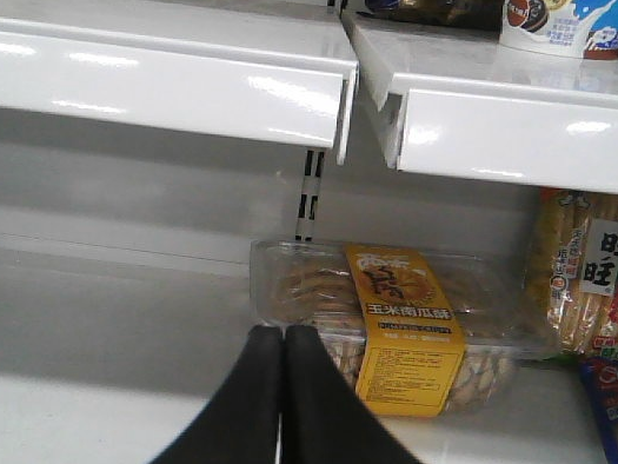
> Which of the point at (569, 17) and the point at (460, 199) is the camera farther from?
The point at (460, 199)
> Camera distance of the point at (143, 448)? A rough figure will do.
423 mm
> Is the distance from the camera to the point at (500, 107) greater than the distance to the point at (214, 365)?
No
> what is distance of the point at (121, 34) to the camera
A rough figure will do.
223 mm
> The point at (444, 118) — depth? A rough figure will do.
201 mm
